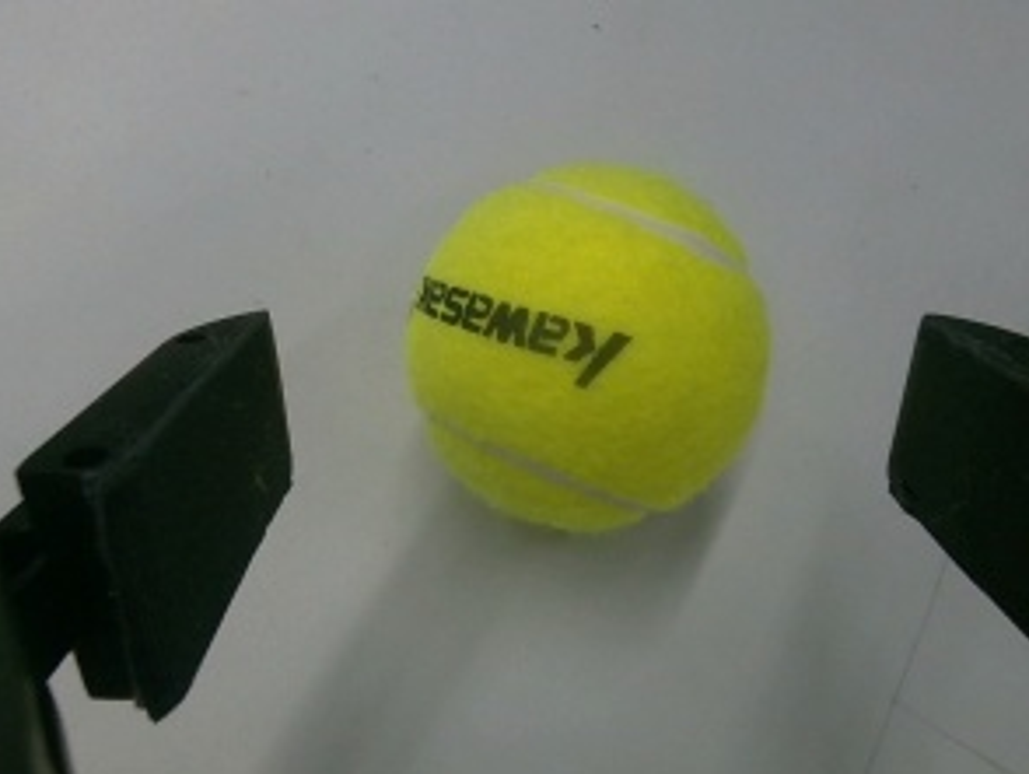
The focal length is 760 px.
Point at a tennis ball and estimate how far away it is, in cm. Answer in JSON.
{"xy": [589, 323], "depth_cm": 11.3}
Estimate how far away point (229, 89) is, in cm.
20.5
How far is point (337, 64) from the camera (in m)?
0.213
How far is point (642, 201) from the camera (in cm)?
12.2
